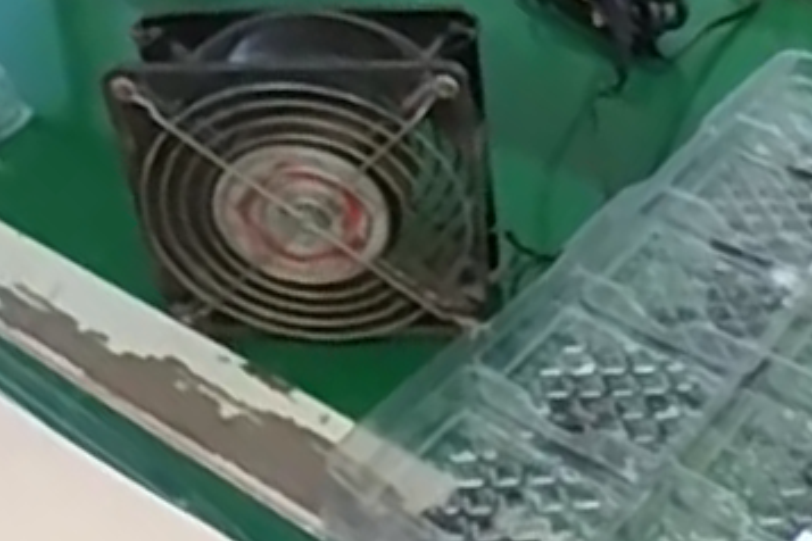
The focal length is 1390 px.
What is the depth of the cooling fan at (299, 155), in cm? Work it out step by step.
Edge pixels: (128, 175), (490, 175)
True size ≈ 12.4 cm
Size in pixels = 490 − 128 = 362 px
Depth = focal length × true size ÷ size in pixels = 1390 × 12.4 ÷ 362 = 47.6 cm
